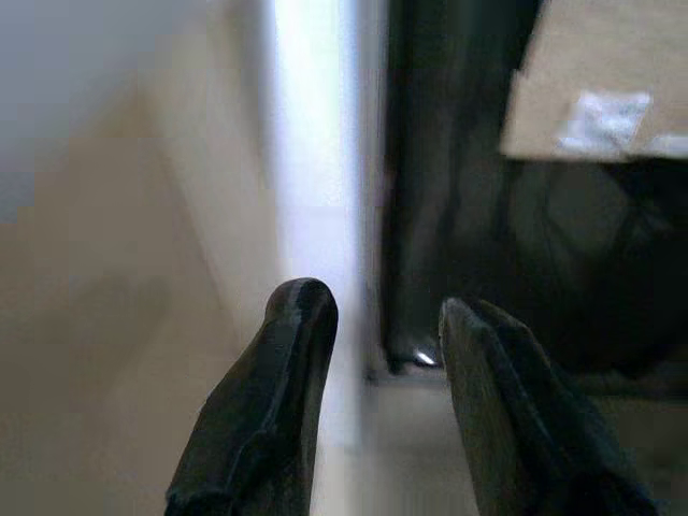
Query: I want to know how far the spot at pixel x=301, y=116 is from the camera.
A. 341 millimetres
B. 228 millimetres
Result: A
Query: What's the camera's distance to the spot at pixel x=306, y=325?
A. 46 millimetres
B. 79 millimetres
Result: B
Query: If I'm looking through this camera, how far away is the spot at pixel x=321, y=247?
A. 800 millimetres
B. 249 millimetres
C. 447 millimetres
Result: C
